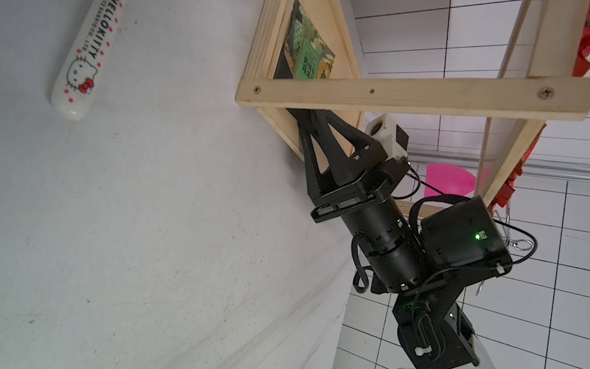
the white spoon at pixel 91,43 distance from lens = 153 millimeters
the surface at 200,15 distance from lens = 223 millimeters
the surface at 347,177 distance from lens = 268 millimeters
